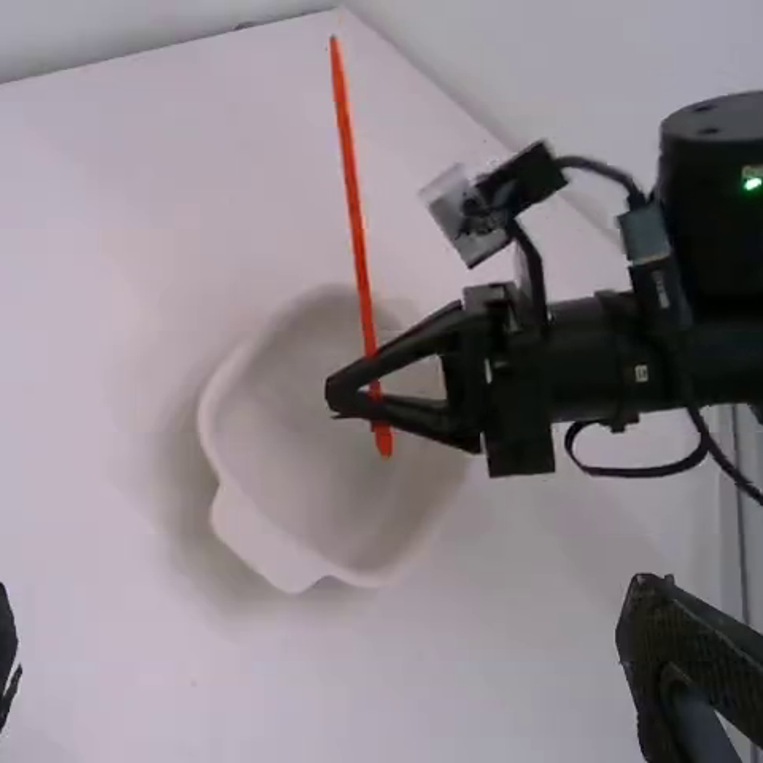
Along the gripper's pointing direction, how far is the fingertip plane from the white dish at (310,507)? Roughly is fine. 21 cm
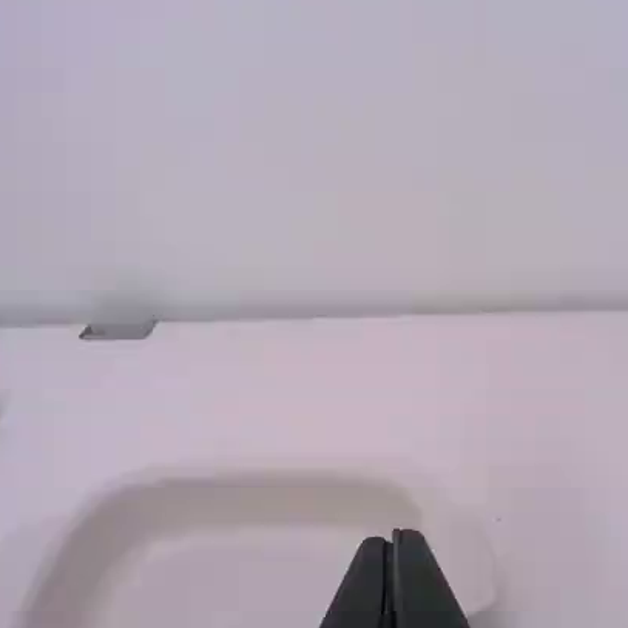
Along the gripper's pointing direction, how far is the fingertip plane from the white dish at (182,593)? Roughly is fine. 15 cm
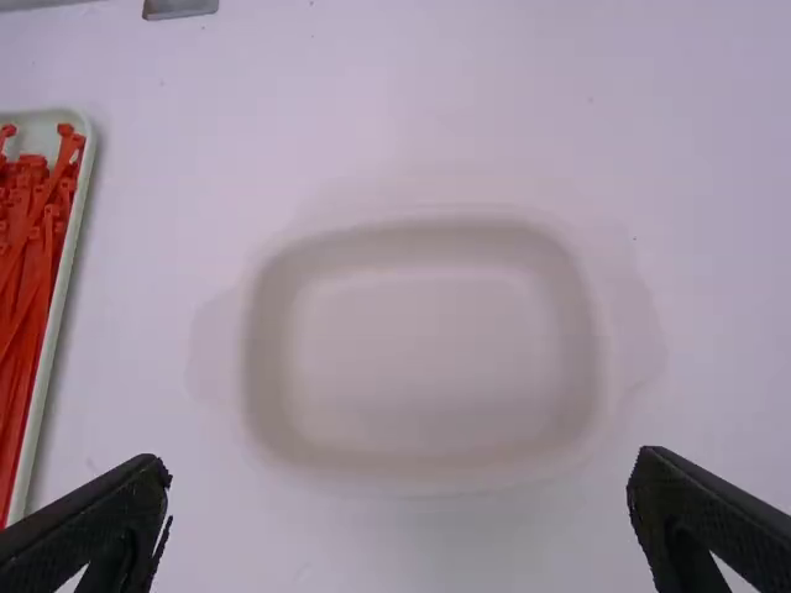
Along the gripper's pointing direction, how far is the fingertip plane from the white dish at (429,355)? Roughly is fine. 17 cm
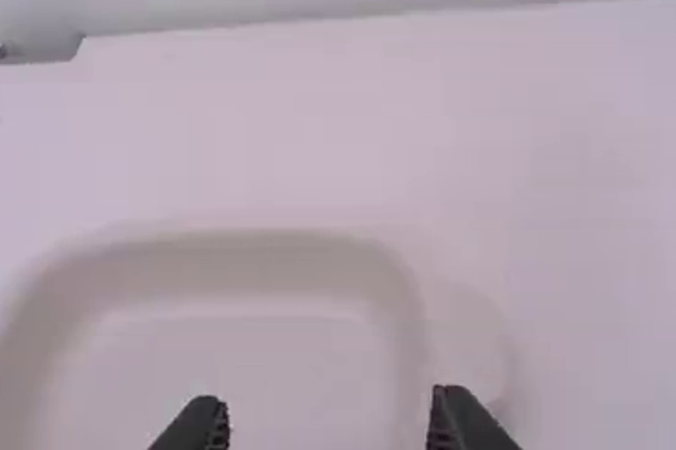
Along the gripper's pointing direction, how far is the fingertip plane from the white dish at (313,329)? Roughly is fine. 20 cm
